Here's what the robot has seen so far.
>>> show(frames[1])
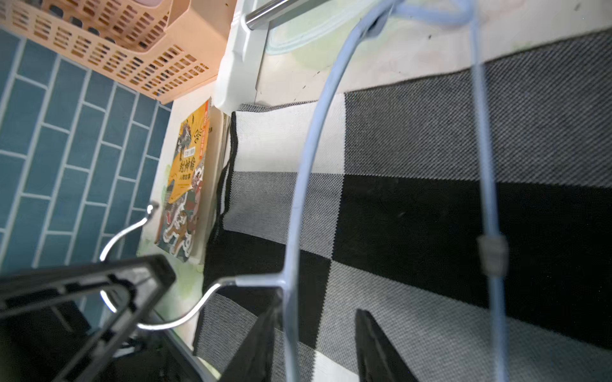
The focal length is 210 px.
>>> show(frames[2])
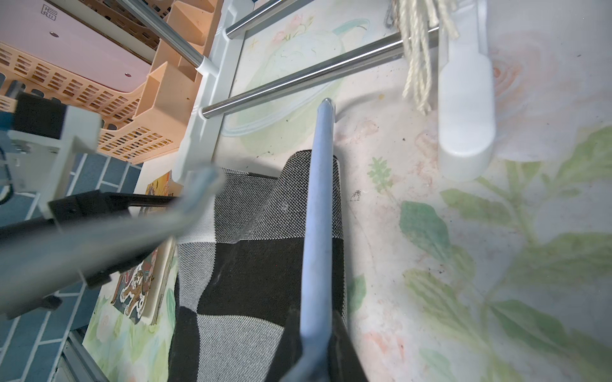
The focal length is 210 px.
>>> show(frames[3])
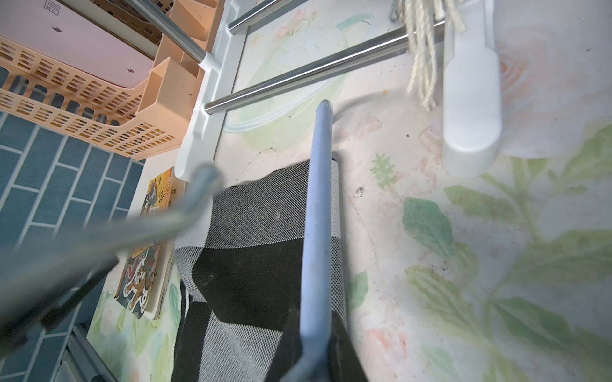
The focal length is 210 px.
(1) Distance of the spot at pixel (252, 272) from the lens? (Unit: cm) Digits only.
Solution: 22.8
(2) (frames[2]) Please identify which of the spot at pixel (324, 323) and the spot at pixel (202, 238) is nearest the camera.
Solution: spot at pixel (324, 323)
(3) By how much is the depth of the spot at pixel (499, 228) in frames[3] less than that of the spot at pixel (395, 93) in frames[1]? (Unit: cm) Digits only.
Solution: 3.3
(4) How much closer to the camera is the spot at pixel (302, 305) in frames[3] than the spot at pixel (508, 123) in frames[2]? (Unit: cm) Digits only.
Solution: 8.6
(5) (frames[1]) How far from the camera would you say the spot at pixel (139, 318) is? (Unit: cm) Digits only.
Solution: 9.3
